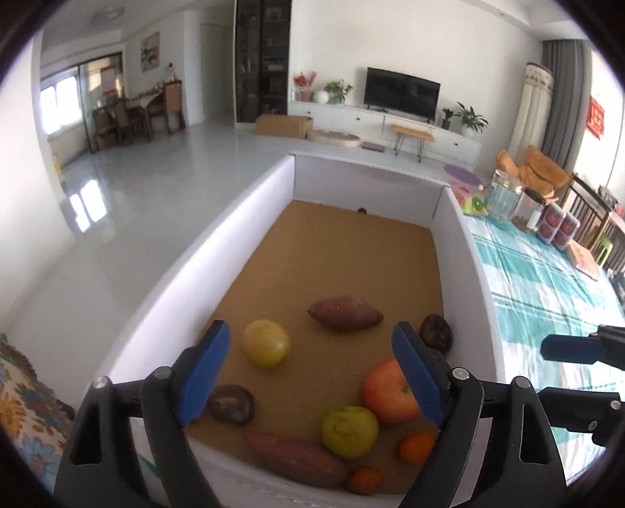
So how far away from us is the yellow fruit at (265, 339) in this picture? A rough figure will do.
21 centimetres

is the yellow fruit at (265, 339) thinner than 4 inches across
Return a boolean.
True

